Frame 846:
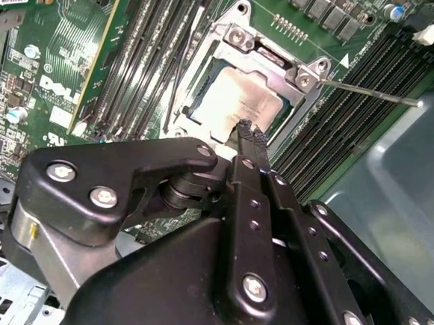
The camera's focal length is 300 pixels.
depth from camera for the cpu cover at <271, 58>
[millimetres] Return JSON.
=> {"estimate_mm": 165}
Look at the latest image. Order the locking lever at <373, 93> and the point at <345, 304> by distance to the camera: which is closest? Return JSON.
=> {"estimate": "point at <345, 304>"}
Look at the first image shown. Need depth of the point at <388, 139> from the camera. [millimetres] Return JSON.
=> {"estimate_mm": 189}
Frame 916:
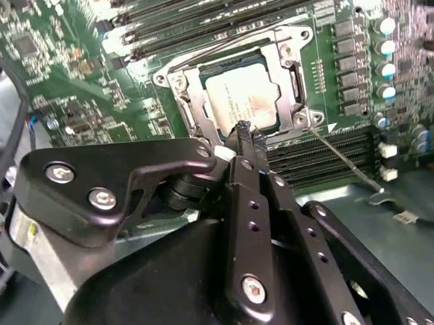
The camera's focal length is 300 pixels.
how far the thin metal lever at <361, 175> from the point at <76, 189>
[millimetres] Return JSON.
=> {"estimate_mm": 206}
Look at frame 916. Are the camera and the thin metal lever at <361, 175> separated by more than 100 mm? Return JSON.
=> {"estimate": true}
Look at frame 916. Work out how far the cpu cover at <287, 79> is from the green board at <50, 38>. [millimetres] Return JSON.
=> {"estimate_mm": 151}
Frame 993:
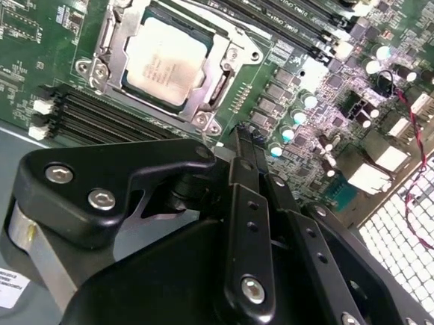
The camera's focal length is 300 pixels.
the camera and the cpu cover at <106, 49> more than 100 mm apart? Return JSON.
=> {"estimate": true}
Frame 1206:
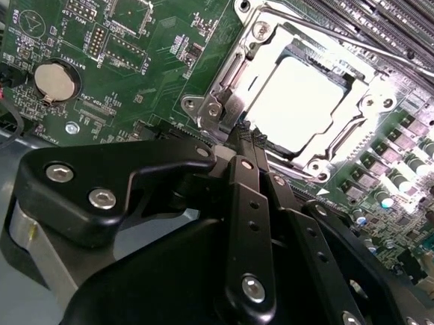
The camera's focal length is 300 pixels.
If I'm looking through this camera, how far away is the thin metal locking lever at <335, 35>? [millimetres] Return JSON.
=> {"estimate_mm": 143}
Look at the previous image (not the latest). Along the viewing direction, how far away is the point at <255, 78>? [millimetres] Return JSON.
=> {"estimate_mm": 190}
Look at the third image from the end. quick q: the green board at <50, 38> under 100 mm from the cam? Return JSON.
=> {"estimate": false}
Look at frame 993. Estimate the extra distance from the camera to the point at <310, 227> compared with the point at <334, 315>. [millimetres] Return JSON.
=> {"estimate_mm": 32}
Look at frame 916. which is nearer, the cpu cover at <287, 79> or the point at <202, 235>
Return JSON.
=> {"estimate": "point at <202, 235>"}
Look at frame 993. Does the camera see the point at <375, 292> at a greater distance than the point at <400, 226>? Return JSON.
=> {"estimate": false}
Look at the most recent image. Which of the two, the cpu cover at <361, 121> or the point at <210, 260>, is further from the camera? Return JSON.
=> {"estimate": "cpu cover at <361, 121>"}
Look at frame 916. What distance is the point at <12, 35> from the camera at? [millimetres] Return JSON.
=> {"estimate_mm": 185}
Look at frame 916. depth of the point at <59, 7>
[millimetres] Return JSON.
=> {"estimate_mm": 176}
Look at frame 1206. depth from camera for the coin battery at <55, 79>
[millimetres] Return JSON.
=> {"estimate_mm": 151}
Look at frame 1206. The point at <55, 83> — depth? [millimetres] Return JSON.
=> {"estimate_mm": 152}
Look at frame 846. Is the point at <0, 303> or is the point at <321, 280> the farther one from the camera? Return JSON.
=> {"estimate": "point at <0, 303>"}
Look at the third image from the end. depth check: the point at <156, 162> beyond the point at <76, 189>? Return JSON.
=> {"estimate": true}
